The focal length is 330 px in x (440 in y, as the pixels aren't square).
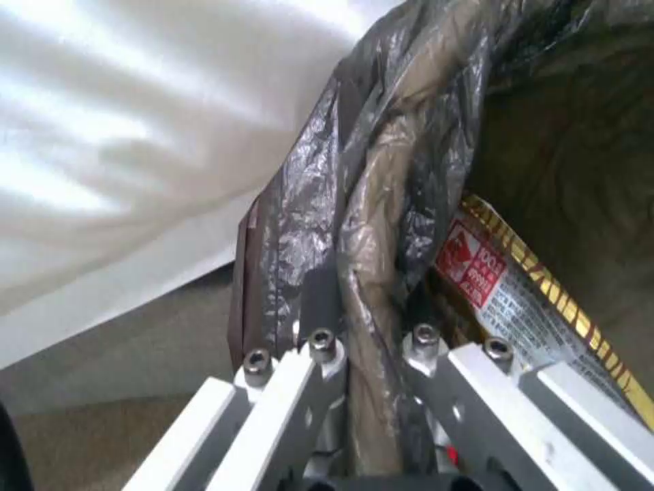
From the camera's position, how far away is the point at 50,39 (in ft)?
0.439

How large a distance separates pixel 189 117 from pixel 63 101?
0.054 m

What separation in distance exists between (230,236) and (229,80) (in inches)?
4.26

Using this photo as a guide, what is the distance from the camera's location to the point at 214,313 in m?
0.397

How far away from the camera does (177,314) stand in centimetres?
38.3

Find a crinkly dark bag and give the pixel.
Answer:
(381, 170)

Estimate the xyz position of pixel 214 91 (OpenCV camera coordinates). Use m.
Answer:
(-0.057, -0.060, 0.170)

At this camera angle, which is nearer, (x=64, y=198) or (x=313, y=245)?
(x=313, y=245)

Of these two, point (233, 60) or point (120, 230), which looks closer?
point (233, 60)

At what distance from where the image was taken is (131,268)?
244mm

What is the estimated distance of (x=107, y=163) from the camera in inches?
6.98

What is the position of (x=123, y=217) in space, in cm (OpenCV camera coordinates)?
(-12.7, -1.5, 20.7)

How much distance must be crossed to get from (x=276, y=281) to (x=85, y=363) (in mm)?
418

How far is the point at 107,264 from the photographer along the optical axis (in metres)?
0.235

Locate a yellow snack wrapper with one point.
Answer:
[524, 294]

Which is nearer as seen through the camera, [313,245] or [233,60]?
[313,245]

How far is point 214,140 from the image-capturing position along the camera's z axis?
0.190 m

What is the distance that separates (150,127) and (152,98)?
0.55 inches

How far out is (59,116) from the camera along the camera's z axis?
0.499ft
